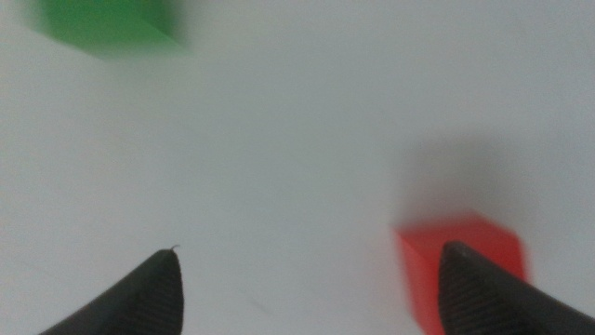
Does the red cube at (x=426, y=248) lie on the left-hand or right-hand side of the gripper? Right!
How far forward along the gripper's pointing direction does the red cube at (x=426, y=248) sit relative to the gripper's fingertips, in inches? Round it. Roughly 3 inches.
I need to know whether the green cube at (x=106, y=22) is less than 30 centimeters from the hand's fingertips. Yes.
